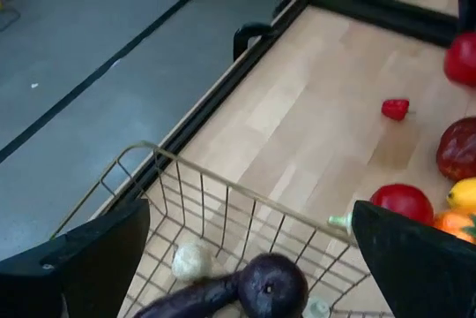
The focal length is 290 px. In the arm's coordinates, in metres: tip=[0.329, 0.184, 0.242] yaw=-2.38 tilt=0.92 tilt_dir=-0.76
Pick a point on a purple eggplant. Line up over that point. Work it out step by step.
Purple eggplant: pixel (243, 287)
Going straight down, the gripper lands at: (253, 289)
Gap right in the image ≈ -0.009 m
Gap up in the image ≈ 0.002 m
Image right, in the arm's axes = (cos(yaw), sin(yaw)) = (cos(-2.38), sin(-2.38)) = (-0.724, -0.690)
Image up, in the arm's axes = (-sin(yaw), cos(yaw)) = (0.690, -0.724)
Move = gap right · image right + gap up · image up = -0.009 · (-0.724, -0.690) + 0.002 · (0.690, -0.724) = (0.008, 0.005) m
Target = tip + move = (0.329, 0.184) + (0.008, 0.005) = (0.337, 0.189) m
Distance to move = √(0.008² + 0.005²) = 0.009 m
Already lined up (within 0.02 m)? 0.009 < 0.02, so yes
